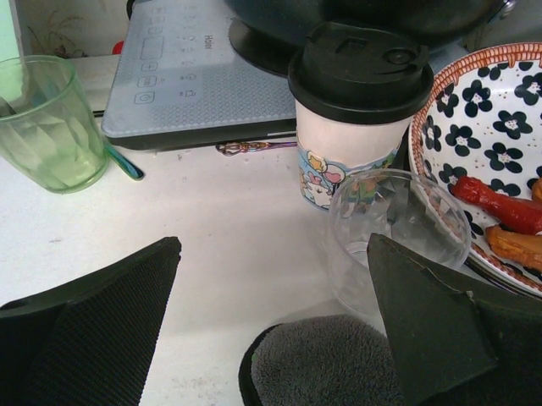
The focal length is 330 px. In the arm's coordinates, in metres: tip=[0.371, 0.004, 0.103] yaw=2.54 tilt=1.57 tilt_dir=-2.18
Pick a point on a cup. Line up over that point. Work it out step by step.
Cup: pixel (360, 80)
Spot straight below the gripper: (270, 323)
Error right in the picture ≈ 0.054 m
Error up in the picture ≈ 0.083 m
Picture right, in the arm's axes = (cos(yaw), sin(yaw)) = (cos(2.54), sin(2.54)) = (-0.824, 0.566)
Picture up, in the arm's axes = (-sin(yaw), cos(yaw)) = (-0.566, -0.824)
Move = error right × picture right + error up × picture up = 0.054 × (-0.824, 0.566) + 0.083 × (-0.566, -0.824) = (-0.091, -0.038) m
Target = tip + move = (0.371, 0.004) + (-0.091, -0.038) = (0.280, -0.034) m
Distance to move = √((-0.091)² + (-0.038)²) = 0.099 m
Lined up to begin with (within 0.02 m)? 0.099 ≥ 0.02, so no
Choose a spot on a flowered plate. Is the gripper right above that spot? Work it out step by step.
Flowered plate: pixel (477, 128)
Spot straight below the gripper: (270, 323)
Error right in the picture ≈ 0.171 m
Error up in the picture ≈ 0.138 m
Picture right, in the arm's axes = (cos(yaw), sin(yaw)) = (cos(2.54), sin(2.54)) = (-0.824, 0.566)
Picture up, in the arm's axes = (-sin(yaw), cos(yaw)) = (-0.566, -0.824)
Move = error right × picture right + error up × picture up = 0.171 × (-0.824, 0.566) + 0.138 × (-0.566, -0.824) = (-0.219, -0.017) m
Target = tip + move = (0.371, 0.004) + (-0.219, -0.017) = (0.152, -0.013) m
Distance to move = √((-0.219)² + (-0.017)²) = 0.220 m
Lined up (within 0.02 m)? 0.220 ≥ 0.02, so no
